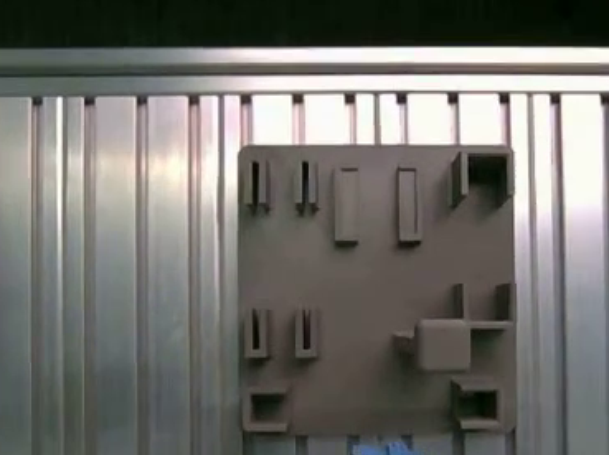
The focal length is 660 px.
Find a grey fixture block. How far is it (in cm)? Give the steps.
Pixel: (378, 251)
Edge pixels: (377, 147), (377, 432)
Apparent size = 432 - 147 = 285 px
Real size: about 21.2 cm
Depth = focal length * real size / apparent size = 660 * 21.2 / 285 = 49.1 cm
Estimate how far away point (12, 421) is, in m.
0.49
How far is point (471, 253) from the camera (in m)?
0.49
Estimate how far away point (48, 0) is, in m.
1.31
